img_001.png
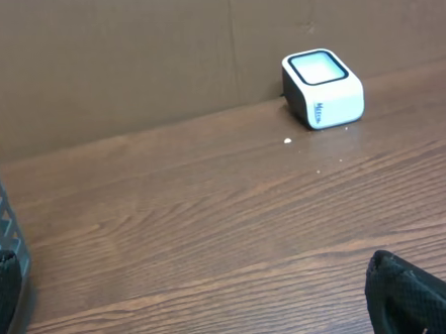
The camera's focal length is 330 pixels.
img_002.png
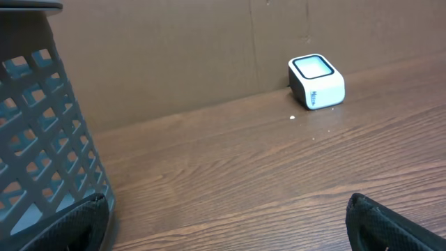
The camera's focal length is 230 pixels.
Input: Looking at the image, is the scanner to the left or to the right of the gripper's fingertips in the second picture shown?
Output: Right.
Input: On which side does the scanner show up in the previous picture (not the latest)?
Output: Right.
